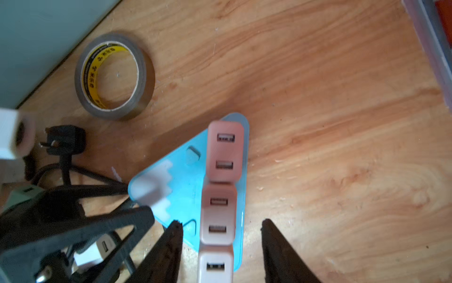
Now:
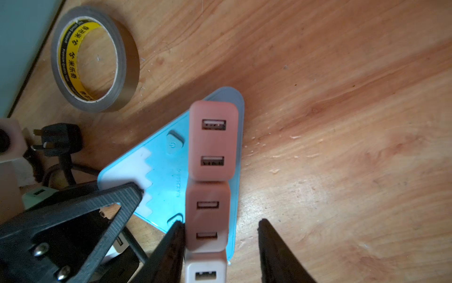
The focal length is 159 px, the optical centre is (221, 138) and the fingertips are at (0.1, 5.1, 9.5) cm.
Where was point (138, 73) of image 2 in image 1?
[152, 92]
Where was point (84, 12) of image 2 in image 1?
[116, 38]
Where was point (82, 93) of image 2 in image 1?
[96, 101]
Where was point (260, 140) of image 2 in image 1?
[250, 160]
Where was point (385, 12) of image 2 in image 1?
[344, 78]
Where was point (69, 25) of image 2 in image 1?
[100, 45]
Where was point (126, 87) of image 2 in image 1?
[140, 102]
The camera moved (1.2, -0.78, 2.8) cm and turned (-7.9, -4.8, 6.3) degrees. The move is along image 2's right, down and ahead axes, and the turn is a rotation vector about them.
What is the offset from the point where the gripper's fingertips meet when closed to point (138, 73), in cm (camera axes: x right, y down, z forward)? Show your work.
Match in image 1: (152, 92)
Lens distortion: small
Without the rotation = (152, 92) rotated by (7.9, 4.8, -6.3) degrees = (159, 77)
Disparity in x = 159 - 138 = 21 px
Pixels from centre = 159 - 221 = -62 px
Depth = (focal length × move right - pixels from centre × move ahead) / disparity = (159 × 1.2 - (-62) × 2.8) / 21 = (190.8 - (-173.6)) / 21 = 364.4 / 21 = 17.4 cm
Right of the camera ≈ -9.1 cm
Down from the camera ≈ -6.6 cm
From the fingertips = (right, down, depth) - fingertips = (-9.1, -6.6, 17.4) - (0.1, 5.1, 9.5) = (-9.2, -11.7, 7.9) cm
Between the fingers? no
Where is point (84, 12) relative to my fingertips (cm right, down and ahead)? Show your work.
Match in image 1: (116, 38)
Lens distortion: small
Without the rotation = (116, 38) rotated by (7.9, 4.8, -6.3) degrees = (114, 24)
Disparity in x = 114 - 84 = 30 px
Pixels from centre = 114 - 221 = -107 px
Depth = (focal length × move right - pixels from centre × move ahead) / disparity = (159 × 1.2 - (-107) × 2.8) / 30 = (190.8 - (-299.6)) / 30 = 490.4 / 30 = 16.3 cm
Right of the camera ≈ -14.1 cm
Down from the camera ≈ -12.0 cm
From the fingertips = (right, down, depth) - fingertips = (-14.1, -12.0, 16.3) - (0.1, 5.1, 9.5) = (-14.2, -17.1, 6.8) cm
Between the fingers? no
